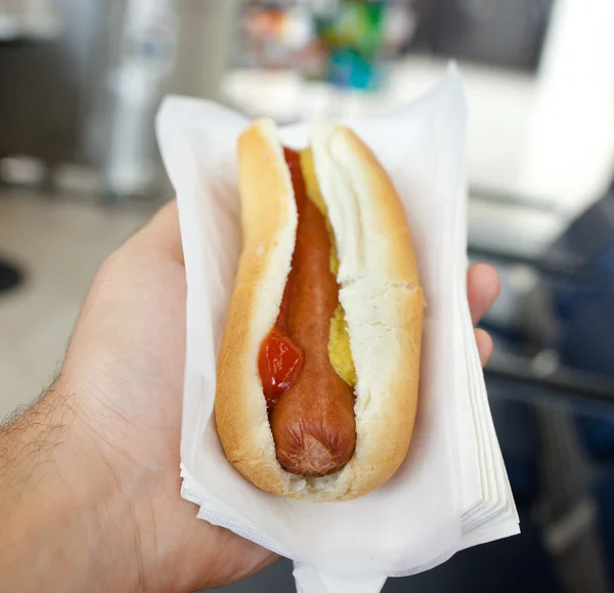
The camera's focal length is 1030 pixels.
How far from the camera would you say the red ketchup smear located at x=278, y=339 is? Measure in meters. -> 0.344 m
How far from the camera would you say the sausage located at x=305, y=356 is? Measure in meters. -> 0.338 m
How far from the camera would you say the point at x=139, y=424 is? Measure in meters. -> 0.349 m
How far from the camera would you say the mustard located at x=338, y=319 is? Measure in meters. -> 0.363 m
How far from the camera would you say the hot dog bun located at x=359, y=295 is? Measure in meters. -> 0.363 m
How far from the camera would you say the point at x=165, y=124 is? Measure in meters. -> 0.424 m
